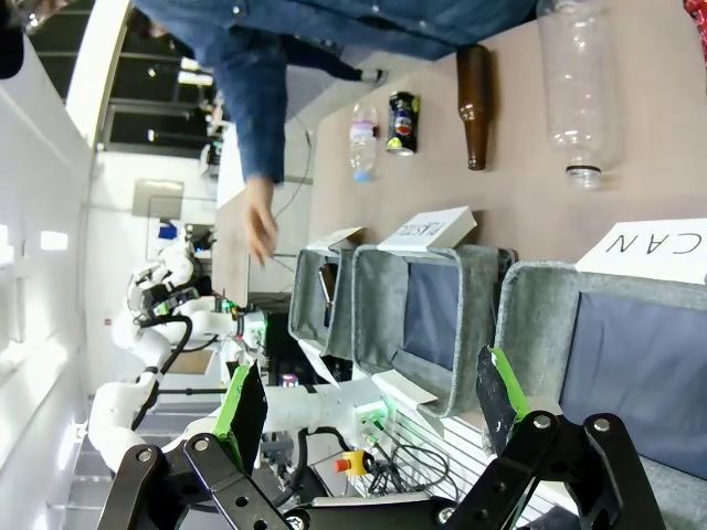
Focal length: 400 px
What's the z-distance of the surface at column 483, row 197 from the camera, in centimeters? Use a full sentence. The camera sees the surface at column 483, row 197 at a depth of 56.2 centimeters.
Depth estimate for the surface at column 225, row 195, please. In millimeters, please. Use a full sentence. In this image, the depth of the surface at column 225, row 195 is roughly 2411 millimeters.
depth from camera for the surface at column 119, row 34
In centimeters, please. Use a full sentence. The range from the camera to the surface at column 119, row 34 is 454.1 centimeters.
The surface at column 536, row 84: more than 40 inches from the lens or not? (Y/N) N
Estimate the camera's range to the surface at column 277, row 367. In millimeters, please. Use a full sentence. The distance from the camera to the surface at column 277, row 367 is 2235 millimeters.
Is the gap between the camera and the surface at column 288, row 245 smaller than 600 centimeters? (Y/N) Y
